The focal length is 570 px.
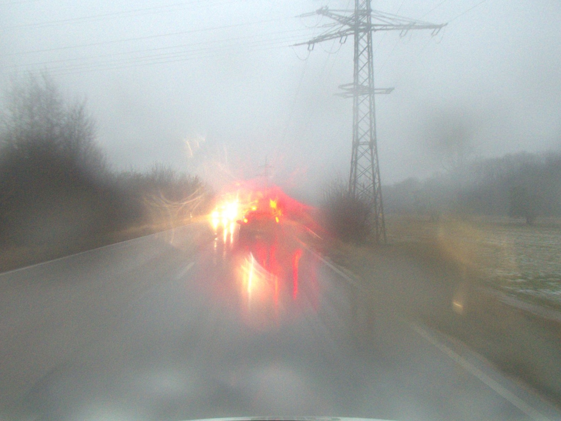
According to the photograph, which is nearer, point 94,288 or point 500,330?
point 500,330

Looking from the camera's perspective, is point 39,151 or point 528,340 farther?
point 39,151

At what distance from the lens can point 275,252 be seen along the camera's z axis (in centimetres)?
1963

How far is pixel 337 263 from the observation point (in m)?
16.4

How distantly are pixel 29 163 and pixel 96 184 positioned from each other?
9.85 meters

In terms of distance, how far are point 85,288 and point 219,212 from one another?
63394 mm

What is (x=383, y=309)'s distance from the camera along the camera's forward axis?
364 inches

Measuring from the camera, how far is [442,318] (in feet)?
26.4

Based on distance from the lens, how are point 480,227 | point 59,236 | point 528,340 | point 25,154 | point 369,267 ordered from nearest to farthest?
point 528,340 → point 480,227 → point 369,267 → point 25,154 → point 59,236

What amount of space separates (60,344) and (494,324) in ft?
18.7

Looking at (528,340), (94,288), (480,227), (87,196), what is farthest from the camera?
(87,196)

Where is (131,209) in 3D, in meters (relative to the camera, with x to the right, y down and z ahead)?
(-12.06, -0.11, 45.61)

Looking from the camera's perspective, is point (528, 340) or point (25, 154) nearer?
point (528, 340)

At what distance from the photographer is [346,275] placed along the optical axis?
13378 millimetres

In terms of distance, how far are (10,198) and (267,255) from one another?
11.5 metres

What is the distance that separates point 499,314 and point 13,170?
20590 mm

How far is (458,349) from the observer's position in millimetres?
6354

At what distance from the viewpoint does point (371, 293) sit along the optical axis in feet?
34.8

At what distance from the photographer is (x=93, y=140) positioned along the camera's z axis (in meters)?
35.5

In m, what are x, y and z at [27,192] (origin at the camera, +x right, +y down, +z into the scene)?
(-10.62, -0.73, 23.54)

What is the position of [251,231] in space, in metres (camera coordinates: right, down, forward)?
(-0.99, 0.70, 19.61)

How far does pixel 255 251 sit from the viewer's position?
19571 mm

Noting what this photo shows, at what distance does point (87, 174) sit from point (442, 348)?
29.1m
